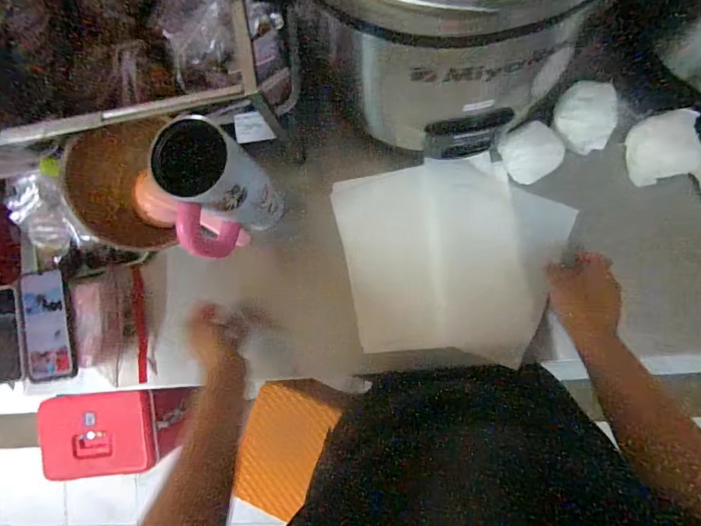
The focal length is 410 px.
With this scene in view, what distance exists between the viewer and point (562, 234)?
2.047ft

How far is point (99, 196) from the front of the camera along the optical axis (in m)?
0.600

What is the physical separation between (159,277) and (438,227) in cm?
47.7

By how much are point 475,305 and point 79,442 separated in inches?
50.63

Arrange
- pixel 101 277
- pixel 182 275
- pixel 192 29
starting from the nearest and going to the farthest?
pixel 192 29, pixel 101 277, pixel 182 275

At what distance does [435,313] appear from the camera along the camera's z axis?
643 millimetres

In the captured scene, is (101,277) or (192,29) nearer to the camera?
(192,29)

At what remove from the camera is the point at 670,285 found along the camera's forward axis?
0.632 metres

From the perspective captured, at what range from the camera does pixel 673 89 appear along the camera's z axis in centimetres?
58.2

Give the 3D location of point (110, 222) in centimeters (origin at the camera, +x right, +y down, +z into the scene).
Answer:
(-37.1, -6.3, 62.3)

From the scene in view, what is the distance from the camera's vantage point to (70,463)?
124.4cm

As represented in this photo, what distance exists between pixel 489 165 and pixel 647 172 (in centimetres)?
22.4

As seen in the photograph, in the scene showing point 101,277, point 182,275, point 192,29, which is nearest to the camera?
point 192,29

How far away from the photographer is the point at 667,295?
0.634m

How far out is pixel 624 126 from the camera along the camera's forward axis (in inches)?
24.15

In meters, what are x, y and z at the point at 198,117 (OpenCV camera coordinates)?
(-0.160, -0.153, 0.427)

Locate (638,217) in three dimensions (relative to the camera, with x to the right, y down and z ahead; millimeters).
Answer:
(432, -69, 628)

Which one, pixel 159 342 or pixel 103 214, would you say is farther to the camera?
pixel 159 342

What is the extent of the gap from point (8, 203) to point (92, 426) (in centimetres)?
83.6

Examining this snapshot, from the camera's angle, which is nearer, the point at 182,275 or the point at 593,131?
the point at 593,131

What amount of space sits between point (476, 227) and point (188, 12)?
20.48 inches

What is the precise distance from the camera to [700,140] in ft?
1.930

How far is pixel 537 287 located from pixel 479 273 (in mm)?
84
